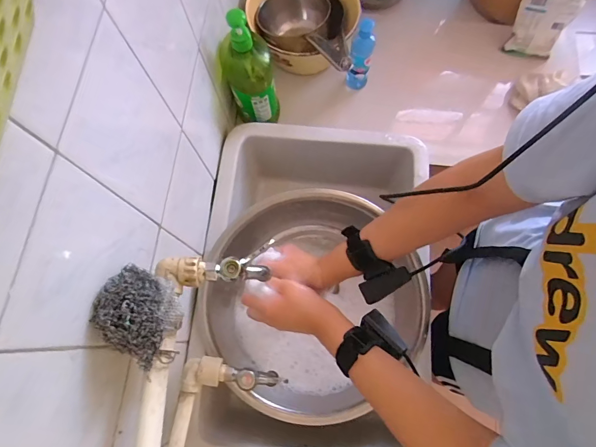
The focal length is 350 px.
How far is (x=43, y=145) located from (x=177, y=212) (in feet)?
0.869

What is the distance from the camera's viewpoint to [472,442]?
1.146ft

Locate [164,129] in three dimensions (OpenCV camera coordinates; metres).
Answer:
(-0.175, -0.124, 0.464)

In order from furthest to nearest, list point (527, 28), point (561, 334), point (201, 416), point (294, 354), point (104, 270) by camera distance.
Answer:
point (527, 28) → point (294, 354) → point (201, 416) → point (104, 270) → point (561, 334)

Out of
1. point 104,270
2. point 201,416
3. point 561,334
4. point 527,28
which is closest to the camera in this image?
point 561,334

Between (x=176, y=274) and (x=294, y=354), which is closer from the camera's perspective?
(x=176, y=274)

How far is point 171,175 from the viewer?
0.508 meters

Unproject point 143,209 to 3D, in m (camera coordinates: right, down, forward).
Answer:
(-0.184, -0.017, 0.425)

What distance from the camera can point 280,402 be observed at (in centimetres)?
59.8

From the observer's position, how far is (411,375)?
0.397m

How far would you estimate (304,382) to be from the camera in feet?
2.083

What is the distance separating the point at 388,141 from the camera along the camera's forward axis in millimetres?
696

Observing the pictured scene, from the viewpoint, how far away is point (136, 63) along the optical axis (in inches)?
15.25

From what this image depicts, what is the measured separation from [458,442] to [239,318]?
16.41 inches

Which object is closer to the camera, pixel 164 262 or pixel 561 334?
pixel 561 334

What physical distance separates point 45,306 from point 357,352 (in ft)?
1.043

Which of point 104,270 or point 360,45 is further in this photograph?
point 360,45

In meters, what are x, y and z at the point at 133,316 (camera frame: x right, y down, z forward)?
(-0.155, 0.088, 0.335)

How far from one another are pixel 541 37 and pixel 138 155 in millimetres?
848

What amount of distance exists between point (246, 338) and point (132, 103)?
44.7 centimetres

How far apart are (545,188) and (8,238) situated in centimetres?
42.2

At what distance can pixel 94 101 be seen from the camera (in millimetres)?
331

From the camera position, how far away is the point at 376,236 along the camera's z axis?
45.2 centimetres
